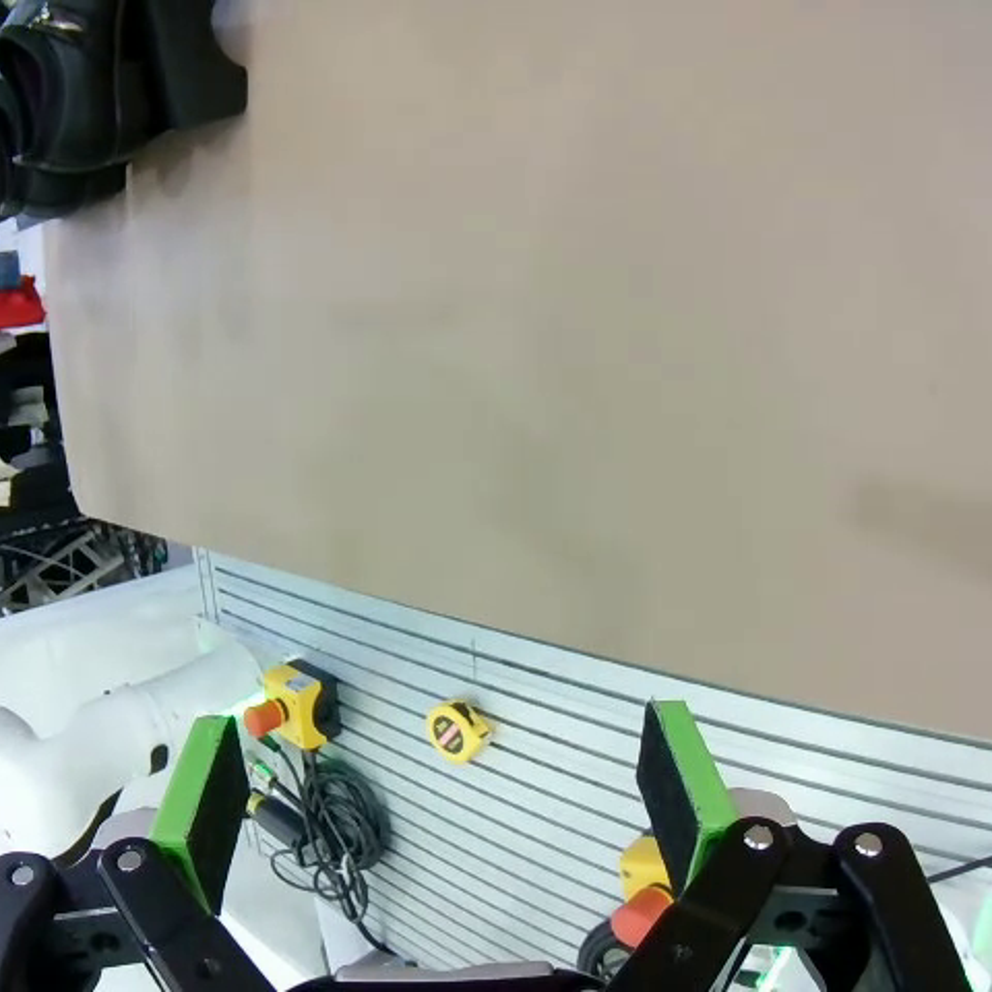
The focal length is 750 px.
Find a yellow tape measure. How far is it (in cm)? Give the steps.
Position in the image: (455, 728)
Edge pixels: (434, 708), (478, 752)
Span in the image = √((478 - 434)² + (752 - 708)²) = 62 px
Real span ≈ 5.9 cm
Depth = focal length × real span / span in the image = 750 × 5.9 / 62 = 71.4 cm
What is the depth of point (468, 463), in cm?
44.5
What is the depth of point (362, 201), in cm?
45.5
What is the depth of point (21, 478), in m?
1.78
